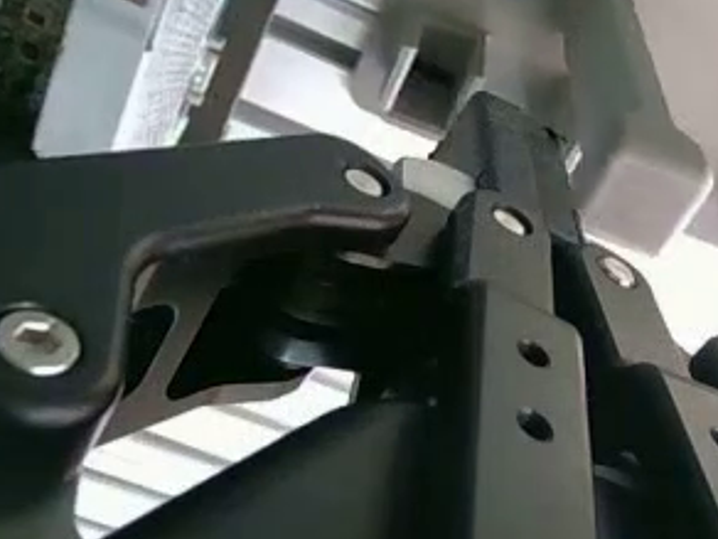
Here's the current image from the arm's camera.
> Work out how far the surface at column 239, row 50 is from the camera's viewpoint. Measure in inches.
I'd say 14.0 inches.
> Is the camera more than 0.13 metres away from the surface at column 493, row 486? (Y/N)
N.
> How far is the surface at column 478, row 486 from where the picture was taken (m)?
That's 0.076 metres.
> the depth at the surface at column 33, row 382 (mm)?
73 millimetres, roughly.
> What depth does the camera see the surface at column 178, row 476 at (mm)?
About 516 millimetres.
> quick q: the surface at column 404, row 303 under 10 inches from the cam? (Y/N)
Y.
